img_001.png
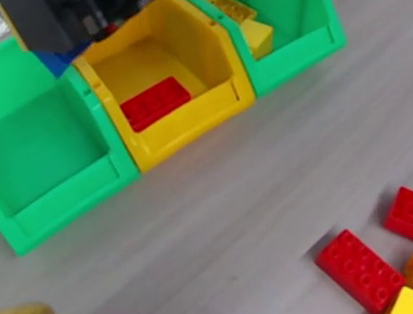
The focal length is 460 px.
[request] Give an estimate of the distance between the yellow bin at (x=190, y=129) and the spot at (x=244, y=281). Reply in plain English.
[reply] Close to 12.9cm.
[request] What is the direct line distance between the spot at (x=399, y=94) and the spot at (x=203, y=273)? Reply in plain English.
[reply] About 26.3cm, straight-line.
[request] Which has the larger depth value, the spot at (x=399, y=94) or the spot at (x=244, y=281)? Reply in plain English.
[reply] The spot at (x=399, y=94), it's more distant.
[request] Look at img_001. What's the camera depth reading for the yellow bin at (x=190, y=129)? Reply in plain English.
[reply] I'd estimate 36.9cm.
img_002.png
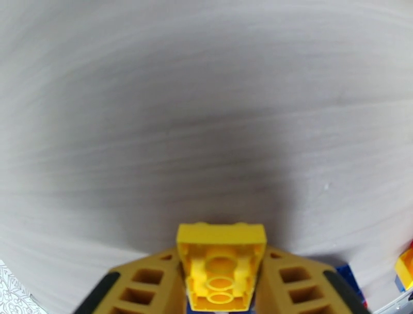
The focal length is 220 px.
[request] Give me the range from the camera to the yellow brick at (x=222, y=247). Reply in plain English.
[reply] Depth: 6.9cm.
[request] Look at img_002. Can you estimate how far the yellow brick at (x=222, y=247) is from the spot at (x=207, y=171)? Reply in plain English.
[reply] Approximately 2.8cm.
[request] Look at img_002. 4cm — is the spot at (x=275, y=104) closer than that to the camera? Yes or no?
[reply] No
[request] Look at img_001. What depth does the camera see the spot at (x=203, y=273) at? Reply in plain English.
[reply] 33.7cm or so.
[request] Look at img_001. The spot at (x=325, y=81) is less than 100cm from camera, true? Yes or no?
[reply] Yes
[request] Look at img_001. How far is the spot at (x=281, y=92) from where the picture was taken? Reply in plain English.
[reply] Its depth is about 43.6cm.
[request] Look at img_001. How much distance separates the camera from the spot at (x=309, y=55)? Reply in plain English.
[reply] It's about 41.3cm away.
